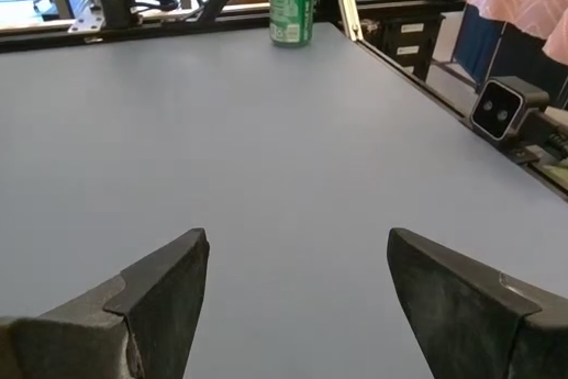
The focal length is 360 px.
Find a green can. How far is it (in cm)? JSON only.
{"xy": [291, 17], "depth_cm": 51.5}
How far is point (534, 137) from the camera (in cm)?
30.0
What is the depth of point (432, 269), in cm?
8.2
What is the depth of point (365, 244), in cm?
24.5
